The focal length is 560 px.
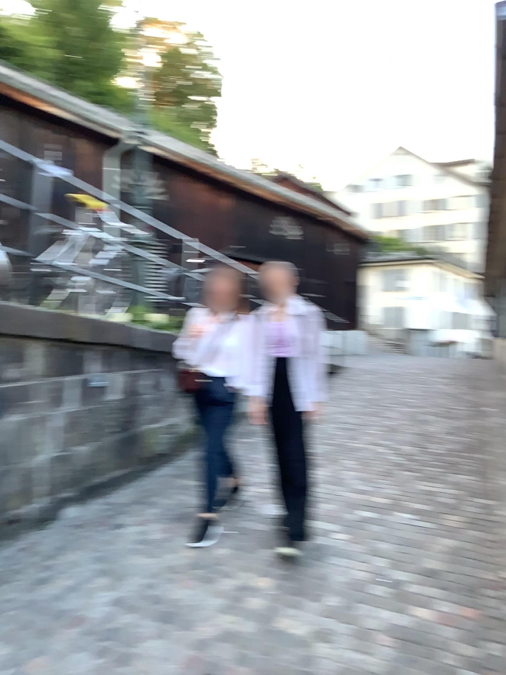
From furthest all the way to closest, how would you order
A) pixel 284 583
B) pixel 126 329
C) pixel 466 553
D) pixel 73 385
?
pixel 126 329 → pixel 73 385 → pixel 466 553 → pixel 284 583

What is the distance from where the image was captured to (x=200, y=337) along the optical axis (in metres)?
3.63

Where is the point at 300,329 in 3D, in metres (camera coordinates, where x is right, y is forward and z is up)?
(0.30, 3.44, 0.00)

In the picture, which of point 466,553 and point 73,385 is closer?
point 466,553

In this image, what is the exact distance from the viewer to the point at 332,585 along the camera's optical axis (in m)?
2.88

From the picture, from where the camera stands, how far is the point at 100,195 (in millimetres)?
4367

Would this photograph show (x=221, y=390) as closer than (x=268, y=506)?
Yes

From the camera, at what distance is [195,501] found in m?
4.02

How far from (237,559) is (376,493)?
1.49 m

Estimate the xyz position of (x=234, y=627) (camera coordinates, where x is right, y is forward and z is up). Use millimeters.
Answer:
(-78, 2514, -1334)

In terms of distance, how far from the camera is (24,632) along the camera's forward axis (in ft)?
8.02

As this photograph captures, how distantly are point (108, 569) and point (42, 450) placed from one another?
940 mm

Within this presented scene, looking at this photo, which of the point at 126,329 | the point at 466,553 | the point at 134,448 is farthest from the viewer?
the point at 134,448

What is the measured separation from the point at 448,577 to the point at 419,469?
5.97 ft

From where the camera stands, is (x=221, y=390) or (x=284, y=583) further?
(x=221, y=390)

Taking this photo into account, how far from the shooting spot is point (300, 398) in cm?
340

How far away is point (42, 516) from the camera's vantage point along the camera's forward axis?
355cm

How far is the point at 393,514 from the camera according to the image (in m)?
3.82

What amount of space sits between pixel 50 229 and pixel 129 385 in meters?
1.35

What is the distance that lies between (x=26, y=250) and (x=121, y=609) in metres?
2.23

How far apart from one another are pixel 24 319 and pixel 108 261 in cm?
148

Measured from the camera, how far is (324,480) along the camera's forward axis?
14.9 ft

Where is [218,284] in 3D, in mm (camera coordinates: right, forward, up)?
(-215, 3629, 294)
